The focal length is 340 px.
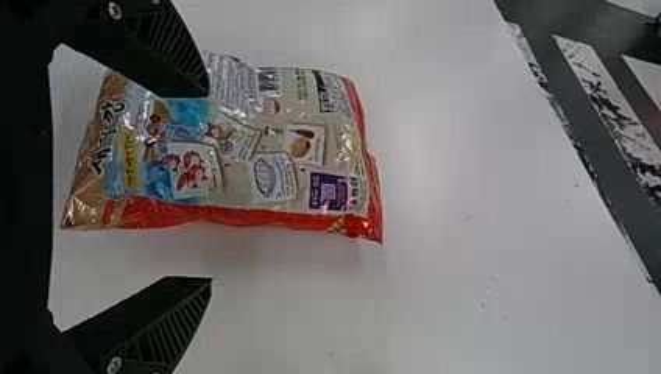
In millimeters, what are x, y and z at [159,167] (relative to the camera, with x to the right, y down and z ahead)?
(-110, -11, 210)

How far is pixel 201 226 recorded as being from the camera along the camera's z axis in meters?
0.248

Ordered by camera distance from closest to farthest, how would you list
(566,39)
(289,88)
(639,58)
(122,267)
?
1. (122,267)
2. (289,88)
3. (566,39)
4. (639,58)

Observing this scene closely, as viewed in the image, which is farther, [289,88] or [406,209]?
[406,209]

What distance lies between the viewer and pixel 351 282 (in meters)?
0.267

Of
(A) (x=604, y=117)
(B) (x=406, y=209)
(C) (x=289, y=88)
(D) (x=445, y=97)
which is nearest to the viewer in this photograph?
(C) (x=289, y=88)

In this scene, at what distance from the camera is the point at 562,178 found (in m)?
0.418

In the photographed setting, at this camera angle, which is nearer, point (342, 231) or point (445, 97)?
point (342, 231)

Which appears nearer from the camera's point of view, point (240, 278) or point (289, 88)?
point (240, 278)

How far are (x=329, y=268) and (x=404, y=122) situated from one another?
19.3 centimetres

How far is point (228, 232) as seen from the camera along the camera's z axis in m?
0.253

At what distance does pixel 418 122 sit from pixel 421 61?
111mm

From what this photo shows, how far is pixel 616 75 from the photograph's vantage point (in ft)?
8.097

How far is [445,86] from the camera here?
433 mm

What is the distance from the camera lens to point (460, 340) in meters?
0.274

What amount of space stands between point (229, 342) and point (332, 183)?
0.128m

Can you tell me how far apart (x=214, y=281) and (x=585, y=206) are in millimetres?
426

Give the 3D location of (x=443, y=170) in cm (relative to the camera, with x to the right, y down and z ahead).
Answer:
(11.4, -1.6, 36.0)

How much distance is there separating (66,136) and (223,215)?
14.1cm

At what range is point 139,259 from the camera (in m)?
0.225

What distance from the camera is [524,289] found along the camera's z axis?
31.9 centimetres

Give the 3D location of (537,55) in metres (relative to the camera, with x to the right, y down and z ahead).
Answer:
(1.326, -0.860, 2.213)

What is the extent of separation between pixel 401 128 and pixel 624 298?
296 mm
